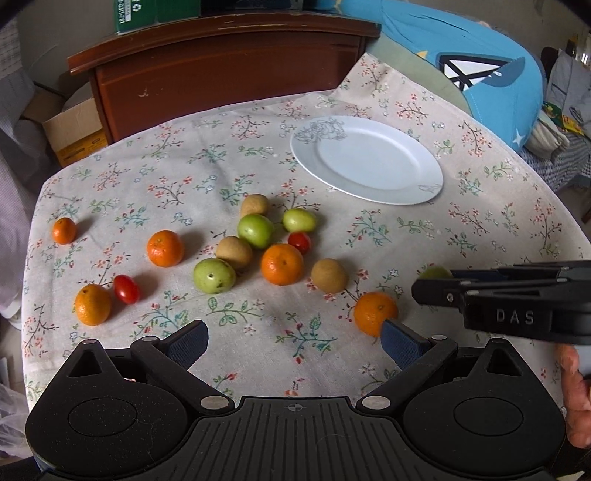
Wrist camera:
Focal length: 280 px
> Measure the width of the large mandarin seen at (282, 264) from the image.
0.034 m.
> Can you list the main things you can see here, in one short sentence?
I can see orange, green, brown and red fruits or vegetables, a white plate, a patterned tablecloth, and black gripper parts.
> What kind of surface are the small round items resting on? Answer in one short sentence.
They are on a table covered with a pale cloth printed with flowers and leafy sprigs.
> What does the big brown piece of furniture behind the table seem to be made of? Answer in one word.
Wood
